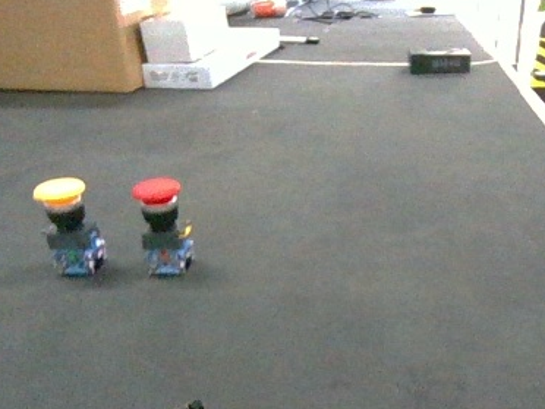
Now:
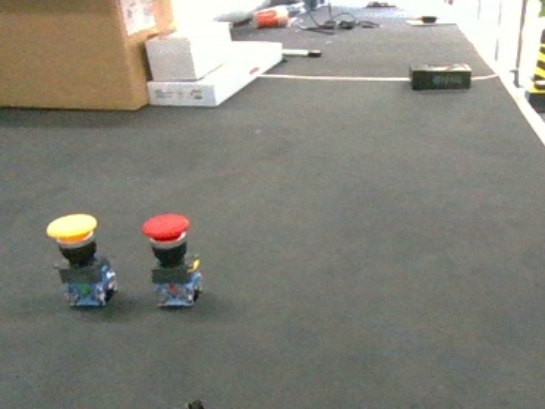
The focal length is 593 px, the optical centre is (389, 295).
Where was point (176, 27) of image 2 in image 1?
[171, 10]
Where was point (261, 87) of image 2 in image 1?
[258, 71]
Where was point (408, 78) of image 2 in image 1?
[406, 63]
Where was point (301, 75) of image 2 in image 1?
[298, 60]
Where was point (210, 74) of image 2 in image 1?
[206, 56]
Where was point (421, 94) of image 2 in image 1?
[419, 78]
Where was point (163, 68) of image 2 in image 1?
[158, 50]
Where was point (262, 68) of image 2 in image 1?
[259, 53]
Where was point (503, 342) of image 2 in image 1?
[504, 308]
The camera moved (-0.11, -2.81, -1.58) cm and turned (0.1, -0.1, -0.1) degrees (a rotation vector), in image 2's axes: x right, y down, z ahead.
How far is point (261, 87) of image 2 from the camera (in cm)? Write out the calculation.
Same point in image 1: (258, 71)
Lens distortion: small
Without the rotation = (258, 71) rotated by (-0.1, 0.1, 0.1) degrees = (260, 72)
Disparity in y = 72 - 87 = -15 px
Pixels from centre = 72 - 295 = -223 px
Depth = (focal length * move down - pixels from centre * move ahead) / disparity = (593 * (-2.81) - (-223) * (-1.58)) / (-15) = (-1666.33 - 352.34) / (-15) = -2018.67 / (-15) = 134.6 cm
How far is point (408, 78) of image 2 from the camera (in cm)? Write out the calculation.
Same point in image 1: (406, 63)
Lens distortion: small
Without the rotation = (406, 63) rotated by (-0.1, 0.1, 0.1) degrees = (407, 64)
Disparity in y = 64 - 78 = -14 px
Pixels from centre = 64 - 295 = -231 px
Depth = (focal length * move down - pixels from centre * move ahead) / disparity = (593 * (-2.81) - (-231) * (-1.58)) / (-14) = (-1666.33 - 364.98) / (-14) = -2031.31 / (-14) = 145.1 cm
